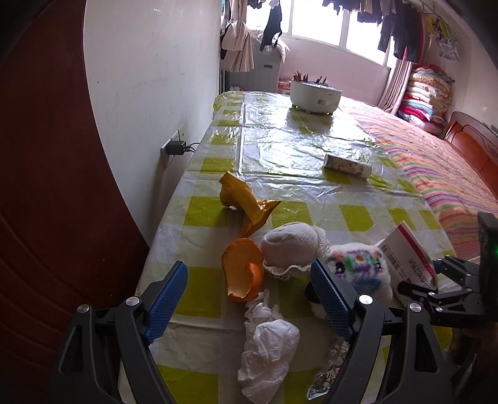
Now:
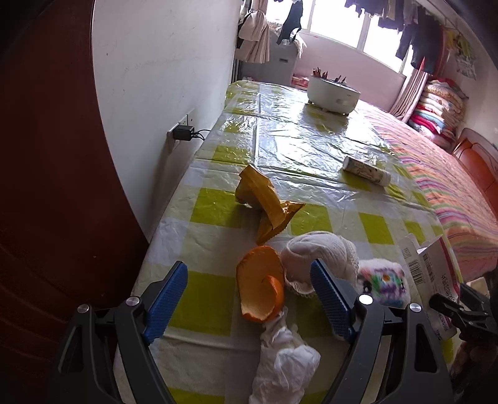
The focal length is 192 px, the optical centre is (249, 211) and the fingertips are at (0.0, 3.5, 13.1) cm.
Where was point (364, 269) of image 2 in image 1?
[336, 252]
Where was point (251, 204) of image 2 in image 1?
[235, 206]
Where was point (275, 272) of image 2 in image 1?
[255, 260]
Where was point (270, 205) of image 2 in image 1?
[248, 205]
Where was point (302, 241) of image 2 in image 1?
[276, 232]
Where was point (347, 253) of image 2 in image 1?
[317, 238]
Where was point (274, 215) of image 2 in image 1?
[253, 213]
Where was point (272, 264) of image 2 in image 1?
[253, 253]
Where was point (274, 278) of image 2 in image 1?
[253, 264]
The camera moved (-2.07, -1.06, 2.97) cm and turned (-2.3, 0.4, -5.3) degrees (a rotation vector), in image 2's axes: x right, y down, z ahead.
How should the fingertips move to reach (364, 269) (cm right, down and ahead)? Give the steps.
Match in image 1: (336, 252)
Lens distortion: too large to triangulate
Estimated depth ≈ 13.6 cm
Right of the camera ≈ 9.8 cm
Down from the camera ≈ 5.0 cm
From the fingertips = (right, down, depth) - fingertips = (9.8, 5.0, 13.6) - (0.0, 3.5, 13.1) = (9.8, 1.5, 0.5) cm
Between the fingers? no
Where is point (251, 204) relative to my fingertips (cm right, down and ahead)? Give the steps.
Match in image 1: (235, 206)
Lens distortion: small
With the camera's turn undone = (235, 206) rotated by (2.3, -0.4, 5.3) degrees = (235, 197)
Shift in x = 235 - 251 = -16 px
Pixels from centre = 235 - 249 = -14 px
Depth = (focal length · move right - pixels from centre · move ahead) / shift = (192 · (-2.07) - (-14) · 2.97) / (-16) = (-397.44 - (-41.58)) / (-16) = -355.86 / (-16) = 22.2 cm
Right of the camera = (x - centre x) · depth / focal length = (251 - 249) · 22.2 / 192 = 0.2 cm
Down from the camera = (y - centre y) · depth / focal length = (204 - 211) · 22.2 / 192 = -0.8 cm
From the fingertips = (right, down, depth) - fingertips = (0.2, -0.8, 22.2) - (0.0, 3.5, 13.1) = (0.2, -4.3, 9.1) cm
Between the fingers? no
